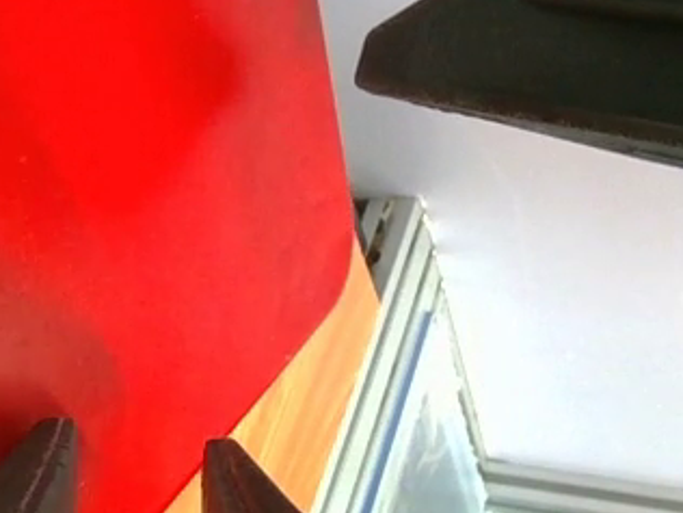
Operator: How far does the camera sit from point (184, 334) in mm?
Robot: 179 mm
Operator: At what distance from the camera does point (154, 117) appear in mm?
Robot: 170 mm
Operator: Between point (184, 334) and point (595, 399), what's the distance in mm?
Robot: 529 mm
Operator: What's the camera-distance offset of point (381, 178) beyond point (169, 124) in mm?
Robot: 386 mm
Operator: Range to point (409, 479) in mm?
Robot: 553 mm
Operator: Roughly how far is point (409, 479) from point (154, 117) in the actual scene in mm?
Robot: 420 mm
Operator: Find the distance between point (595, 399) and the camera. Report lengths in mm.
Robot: 664 mm
